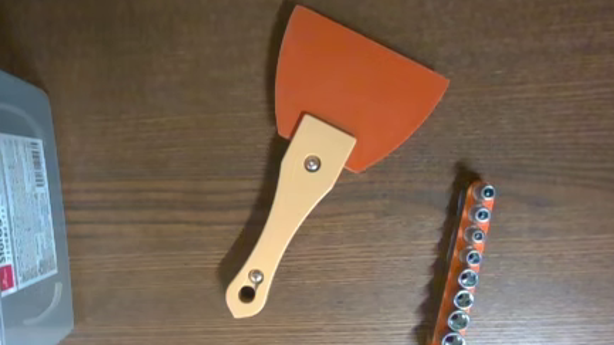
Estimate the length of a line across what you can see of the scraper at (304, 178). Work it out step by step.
Real size ≈ 18.3 cm
Edge pixels: (234, 317), (373, 42)
Size in pixels = sqrt((373 - 234)^2 + (317 - 42)^2) = 308 px
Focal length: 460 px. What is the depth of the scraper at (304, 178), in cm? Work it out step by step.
Distance from the camera = focal length * real size / size in pixels = 460 * 18.3 / 308 = 27.3 cm
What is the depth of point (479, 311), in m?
0.291
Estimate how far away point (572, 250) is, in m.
0.282
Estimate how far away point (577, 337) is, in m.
0.288
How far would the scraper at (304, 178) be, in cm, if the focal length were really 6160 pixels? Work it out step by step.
Distance from the camera = focal length * real size / size in pixels = 6160 * 18.3 / 308 = 366.0 cm
